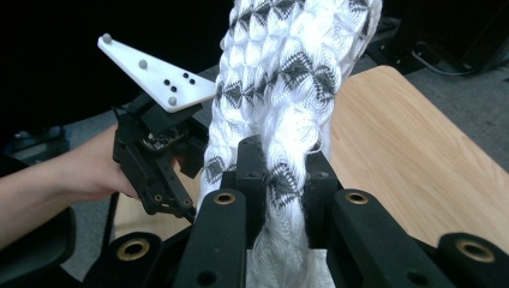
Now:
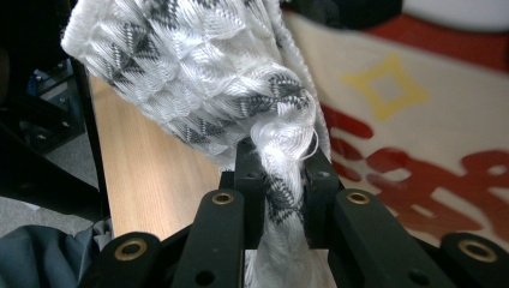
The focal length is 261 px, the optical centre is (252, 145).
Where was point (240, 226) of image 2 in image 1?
on the gripper
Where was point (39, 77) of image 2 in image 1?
[18, 135]
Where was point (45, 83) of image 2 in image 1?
[23, 141]
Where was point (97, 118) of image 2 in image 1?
hidden
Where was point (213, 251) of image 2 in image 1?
on the gripper
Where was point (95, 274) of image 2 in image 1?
on the gripper
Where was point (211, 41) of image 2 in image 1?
out of view
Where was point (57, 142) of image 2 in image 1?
hidden
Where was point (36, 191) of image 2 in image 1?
out of view
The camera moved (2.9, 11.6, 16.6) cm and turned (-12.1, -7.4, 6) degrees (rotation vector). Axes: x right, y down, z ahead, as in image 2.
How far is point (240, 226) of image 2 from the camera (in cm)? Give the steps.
In image 1: it moves with the camera, so can't triangulate
Depth ~ 6.2 cm
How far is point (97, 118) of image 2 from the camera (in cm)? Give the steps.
In image 1: hidden, so can't triangulate
Depth ~ 28.2 cm
